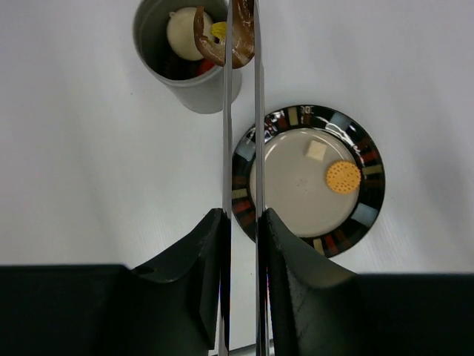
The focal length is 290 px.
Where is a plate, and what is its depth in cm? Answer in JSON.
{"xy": [329, 220], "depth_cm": 42.5}
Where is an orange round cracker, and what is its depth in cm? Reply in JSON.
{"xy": [343, 174], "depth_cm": 41.3}
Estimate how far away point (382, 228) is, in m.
0.432
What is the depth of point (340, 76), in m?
0.434
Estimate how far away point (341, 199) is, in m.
0.424
